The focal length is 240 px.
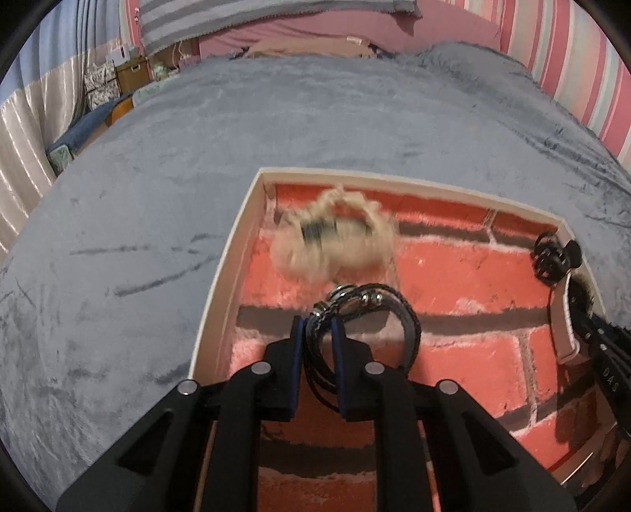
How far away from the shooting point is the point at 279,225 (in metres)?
0.172

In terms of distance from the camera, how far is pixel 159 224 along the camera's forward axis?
187 millimetres

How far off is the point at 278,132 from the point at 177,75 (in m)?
1.496

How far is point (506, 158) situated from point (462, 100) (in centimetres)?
37.8

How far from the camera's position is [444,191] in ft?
0.572

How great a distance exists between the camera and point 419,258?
16.8cm

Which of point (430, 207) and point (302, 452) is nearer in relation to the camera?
point (302, 452)

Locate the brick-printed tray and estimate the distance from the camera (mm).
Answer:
(221,275), 120 mm

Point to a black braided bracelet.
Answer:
(366, 310)

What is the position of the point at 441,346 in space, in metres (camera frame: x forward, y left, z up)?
(0.128, -0.077, -0.054)

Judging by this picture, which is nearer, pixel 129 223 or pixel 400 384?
pixel 400 384

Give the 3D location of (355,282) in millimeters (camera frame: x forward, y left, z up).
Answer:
(154, -25, -15)

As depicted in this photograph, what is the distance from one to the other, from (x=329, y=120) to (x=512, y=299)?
0.317 m

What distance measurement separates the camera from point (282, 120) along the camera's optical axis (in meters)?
0.313

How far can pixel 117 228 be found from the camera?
18.5 centimetres

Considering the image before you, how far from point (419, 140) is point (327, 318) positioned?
0.943 feet

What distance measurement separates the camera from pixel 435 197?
0.585 feet

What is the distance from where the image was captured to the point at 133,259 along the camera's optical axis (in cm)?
16.3
